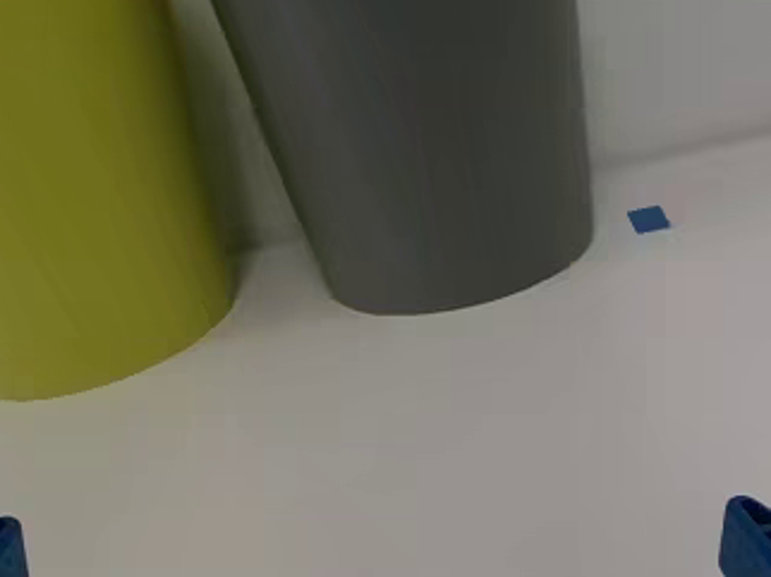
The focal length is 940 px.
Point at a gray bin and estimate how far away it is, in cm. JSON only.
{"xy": [408, 39], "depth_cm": 42.3}
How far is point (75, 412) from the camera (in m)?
0.474
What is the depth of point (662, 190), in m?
0.567
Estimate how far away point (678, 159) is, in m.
0.611
